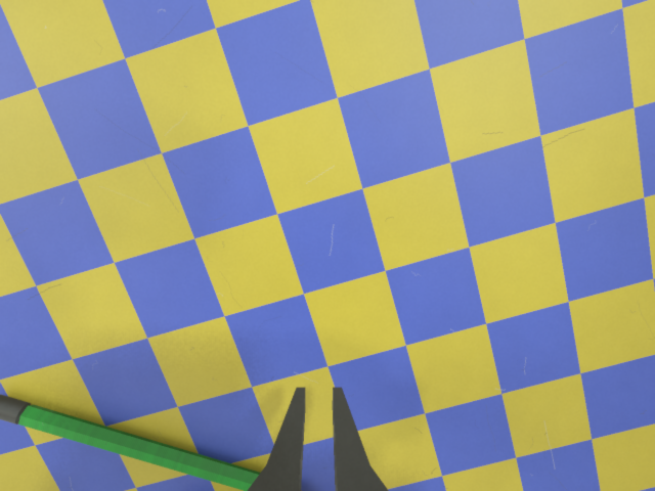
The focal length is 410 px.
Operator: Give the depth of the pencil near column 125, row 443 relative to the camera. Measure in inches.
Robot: 5.6in
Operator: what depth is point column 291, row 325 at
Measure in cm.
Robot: 13.7cm
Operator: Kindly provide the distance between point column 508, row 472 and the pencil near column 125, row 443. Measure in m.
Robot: 0.137m
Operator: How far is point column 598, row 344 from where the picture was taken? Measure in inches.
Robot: 5.5in
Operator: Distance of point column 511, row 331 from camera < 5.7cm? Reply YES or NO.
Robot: NO
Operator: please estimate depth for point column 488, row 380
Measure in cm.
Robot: 14.2cm
